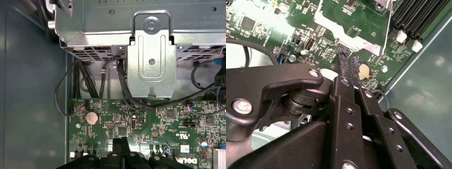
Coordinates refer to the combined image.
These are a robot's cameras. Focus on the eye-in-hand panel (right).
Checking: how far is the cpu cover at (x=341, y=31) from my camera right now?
It's about 151 mm away.
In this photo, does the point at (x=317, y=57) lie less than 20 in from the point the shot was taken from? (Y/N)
Y
